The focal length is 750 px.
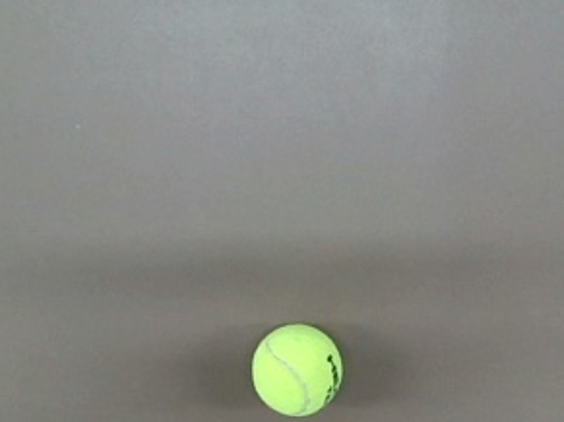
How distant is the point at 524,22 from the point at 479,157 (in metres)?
0.10

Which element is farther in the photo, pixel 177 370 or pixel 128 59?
pixel 177 370

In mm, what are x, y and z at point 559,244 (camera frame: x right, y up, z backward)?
(208, -25, -553)

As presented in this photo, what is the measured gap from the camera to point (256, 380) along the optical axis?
0.52 m

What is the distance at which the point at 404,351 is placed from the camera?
570 mm

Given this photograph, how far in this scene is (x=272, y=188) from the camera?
55.4 cm

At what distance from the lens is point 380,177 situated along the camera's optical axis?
55.0 centimetres

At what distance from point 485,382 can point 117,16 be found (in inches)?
15.19

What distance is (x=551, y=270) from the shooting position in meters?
0.56

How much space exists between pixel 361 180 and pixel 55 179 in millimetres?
224

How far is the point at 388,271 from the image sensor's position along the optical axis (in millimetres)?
561

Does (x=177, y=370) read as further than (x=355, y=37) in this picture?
Yes

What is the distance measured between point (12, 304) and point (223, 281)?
16.1 centimetres

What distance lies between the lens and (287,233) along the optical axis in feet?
1.83

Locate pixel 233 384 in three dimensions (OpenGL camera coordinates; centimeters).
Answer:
(-3.7, -13.4, -57.8)

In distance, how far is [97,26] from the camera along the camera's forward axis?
0.54 m

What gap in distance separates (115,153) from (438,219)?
0.24 m

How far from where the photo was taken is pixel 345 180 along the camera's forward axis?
551 millimetres

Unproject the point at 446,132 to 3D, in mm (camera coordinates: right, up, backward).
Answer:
(120, 57, -543)

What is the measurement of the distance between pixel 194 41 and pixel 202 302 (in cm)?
19.2
